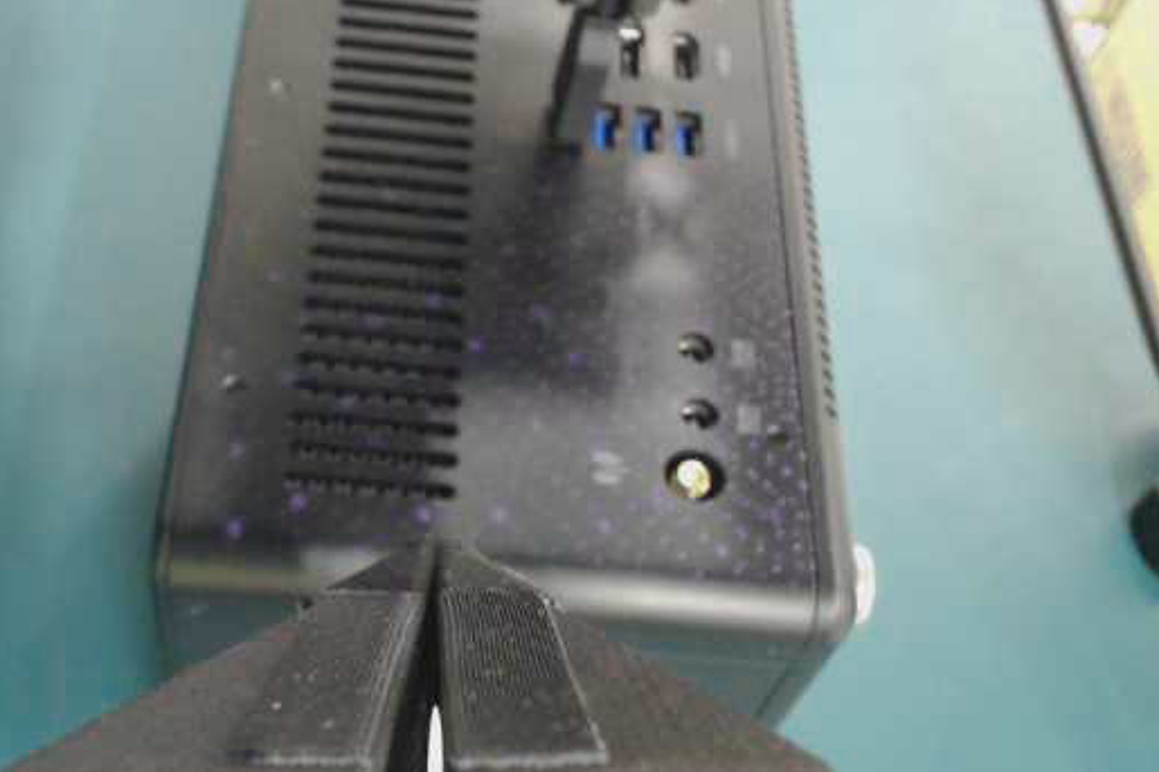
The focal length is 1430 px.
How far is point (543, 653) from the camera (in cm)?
11.4
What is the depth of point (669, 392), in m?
0.255
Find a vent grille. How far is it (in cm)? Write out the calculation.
Position in the image: (385, 318)
Edge pixels: (312, 237), (465, 248)
Size in the image = √((465 − 312)² + (248 − 237)²) = 153 px
Physical size ≈ 2.8 cm
Depth = focal length × physical size ÷ size in the image = 1430 × 2.8 ÷ 153 = 26.2 cm
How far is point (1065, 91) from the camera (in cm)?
62.8
